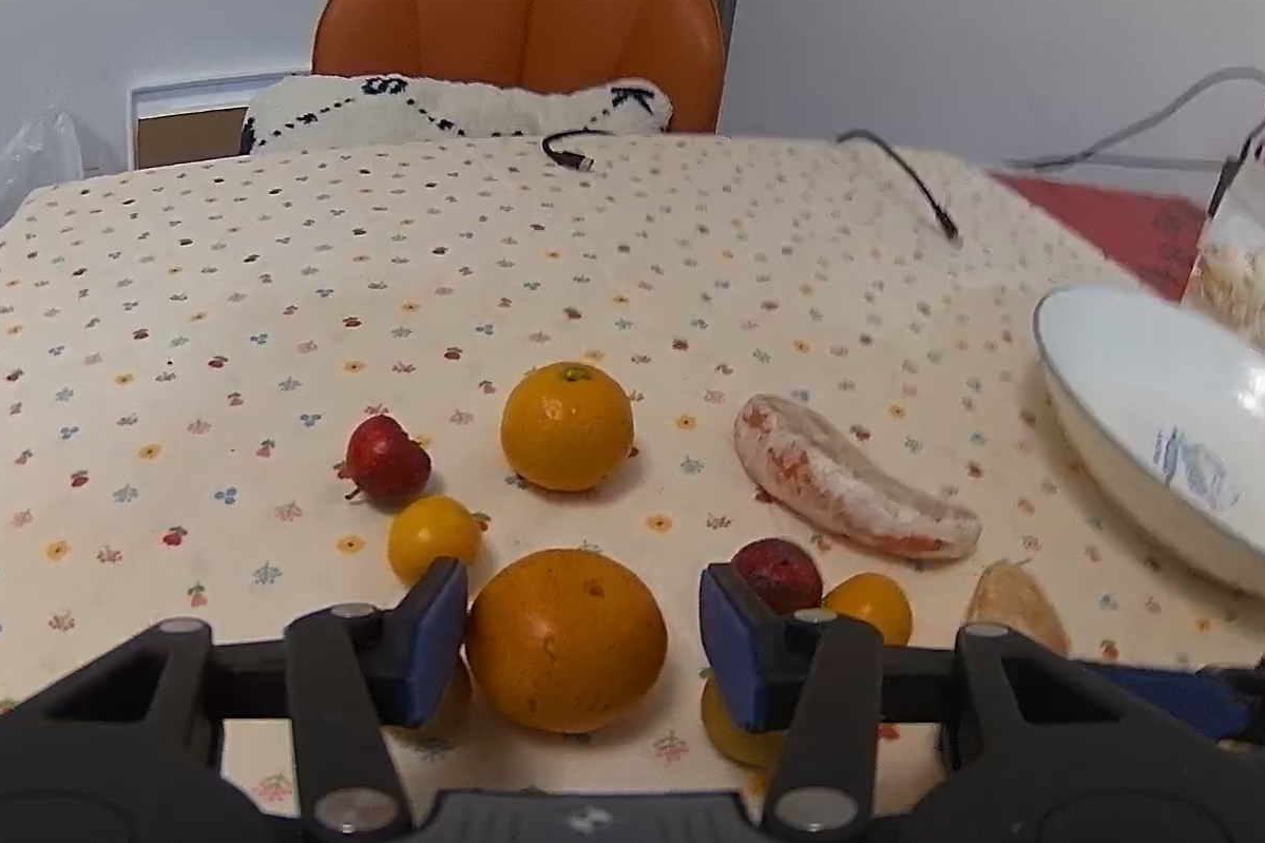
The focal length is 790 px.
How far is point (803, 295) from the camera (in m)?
0.35
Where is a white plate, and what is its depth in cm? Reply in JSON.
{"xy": [1214, 448], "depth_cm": 28.2}
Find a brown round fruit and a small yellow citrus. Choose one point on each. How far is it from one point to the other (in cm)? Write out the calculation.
Brown round fruit: pixel (563, 630), depth ≈ 15.3 cm
Small yellow citrus: pixel (435, 525), depth ≈ 19.1 cm
Offset across the image ≈ 3.6 cm
Depth offset = 19.1 - 15.3 = 3.8 cm
Distance = √(offset across the image² + depth offset²) = √(3.6² + 3.8²) = 5.2 cm
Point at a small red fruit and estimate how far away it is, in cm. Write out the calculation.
Position in the image: (387, 463)
Edges: (359, 488), (409, 438)
Size in pixels = √((409 - 359)² + (488 - 438)²) = 71 px
Physical size ≈ 2.0 cm
Depth = focal length · physical size / size in pixels = 790 · 2.0 / 71 = 22.3 cm
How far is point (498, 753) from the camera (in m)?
0.16
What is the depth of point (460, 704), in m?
0.17
